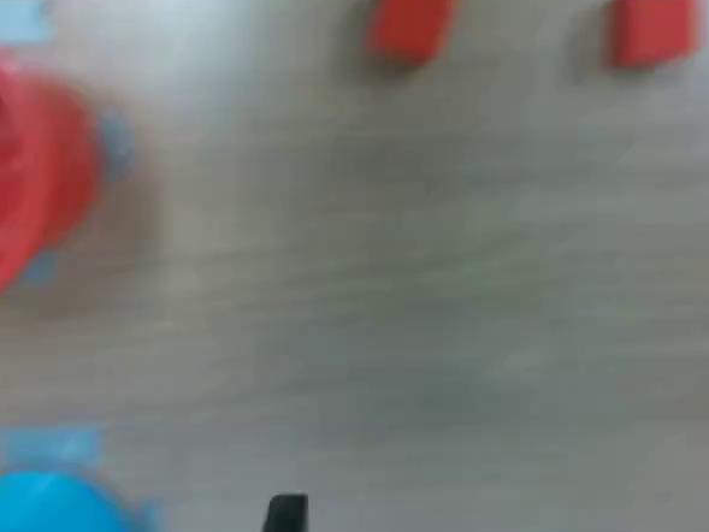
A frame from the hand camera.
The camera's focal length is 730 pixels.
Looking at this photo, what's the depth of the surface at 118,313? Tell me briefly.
It's about 12.5 inches away.
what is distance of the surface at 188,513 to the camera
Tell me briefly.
Its depth is about 13.3 inches.
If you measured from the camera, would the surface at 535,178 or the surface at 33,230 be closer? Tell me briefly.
The surface at 33,230, by the look of it.
